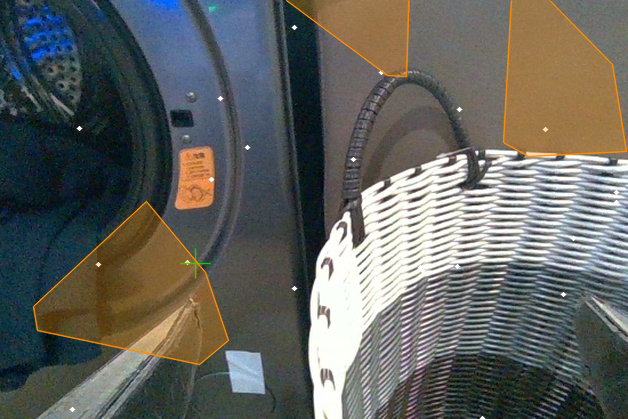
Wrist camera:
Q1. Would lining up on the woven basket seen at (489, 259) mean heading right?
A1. Yes.

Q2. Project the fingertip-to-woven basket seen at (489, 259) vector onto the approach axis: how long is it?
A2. 22.1 cm.

